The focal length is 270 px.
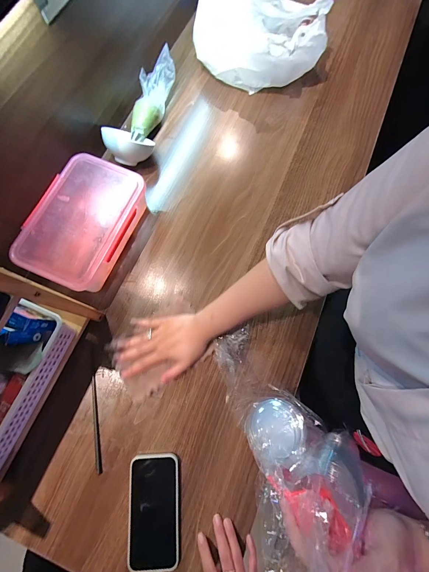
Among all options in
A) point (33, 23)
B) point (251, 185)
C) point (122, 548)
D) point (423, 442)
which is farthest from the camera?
point (251, 185)

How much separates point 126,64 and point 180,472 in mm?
913

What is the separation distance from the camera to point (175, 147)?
0.646 meters

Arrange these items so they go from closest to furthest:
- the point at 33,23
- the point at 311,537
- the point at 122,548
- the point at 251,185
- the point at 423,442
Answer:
the point at 423,442 < the point at 311,537 < the point at 33,23 < the point at 122,548 < the point at 251,185

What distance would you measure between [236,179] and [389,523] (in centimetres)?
61.2

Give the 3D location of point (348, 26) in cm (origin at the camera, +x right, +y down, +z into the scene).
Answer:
(37.8, -73.0, 74.8)

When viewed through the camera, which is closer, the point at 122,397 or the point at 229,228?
the point at 122,397

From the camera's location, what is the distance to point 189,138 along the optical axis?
2.164 ft

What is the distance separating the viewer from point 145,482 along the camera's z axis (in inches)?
17.67

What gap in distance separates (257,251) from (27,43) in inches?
19.67

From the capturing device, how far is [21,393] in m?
0.422

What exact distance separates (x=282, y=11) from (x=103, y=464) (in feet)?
3.337

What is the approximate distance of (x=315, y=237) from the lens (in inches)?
12.40

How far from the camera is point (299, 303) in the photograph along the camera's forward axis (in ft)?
1.228

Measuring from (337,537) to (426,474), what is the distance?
0.342 feet

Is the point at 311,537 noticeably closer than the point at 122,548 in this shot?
Yes

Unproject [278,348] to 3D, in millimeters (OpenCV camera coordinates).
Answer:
(128, 125, 531)

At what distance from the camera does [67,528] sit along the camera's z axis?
44.4cm

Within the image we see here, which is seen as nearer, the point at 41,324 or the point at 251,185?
the point at 41,324

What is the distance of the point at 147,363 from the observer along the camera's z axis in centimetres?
49.5

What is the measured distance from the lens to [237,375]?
0.506 metres

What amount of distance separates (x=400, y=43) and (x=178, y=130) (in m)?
0.750

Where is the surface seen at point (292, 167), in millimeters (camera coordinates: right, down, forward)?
(186, -283, 634)
